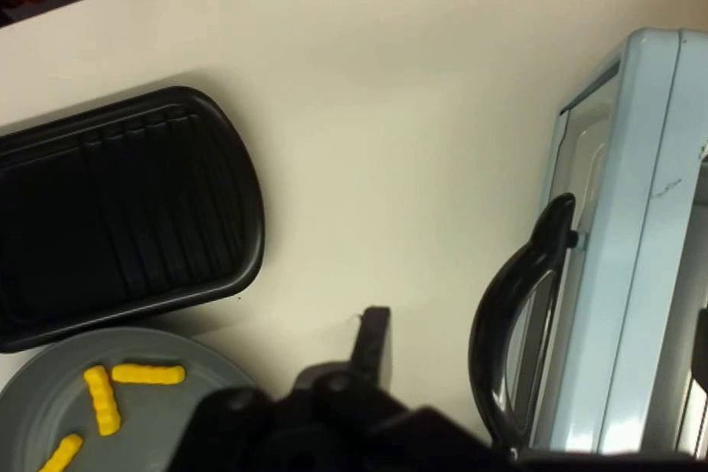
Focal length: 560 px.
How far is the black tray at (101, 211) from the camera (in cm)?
40.5
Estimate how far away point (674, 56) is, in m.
0.21
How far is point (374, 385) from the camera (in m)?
0.12
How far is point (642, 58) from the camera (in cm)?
21.5
